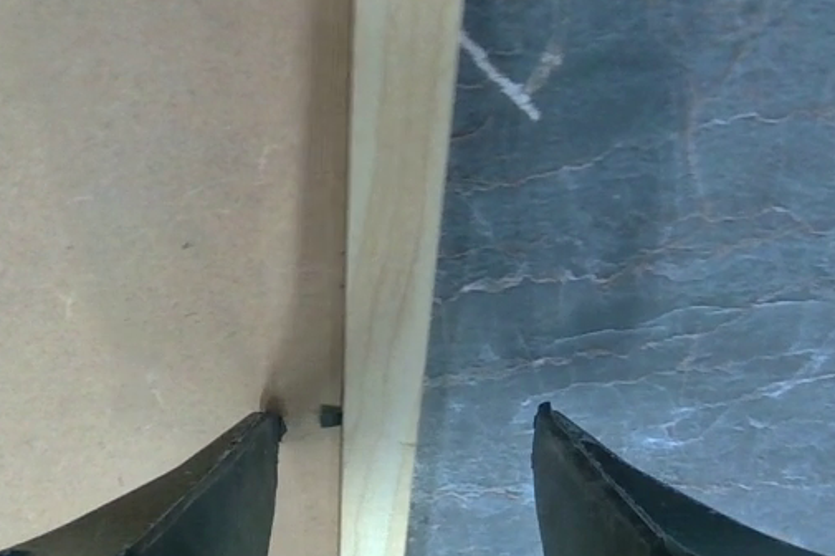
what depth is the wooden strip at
approximately 103 millimeters
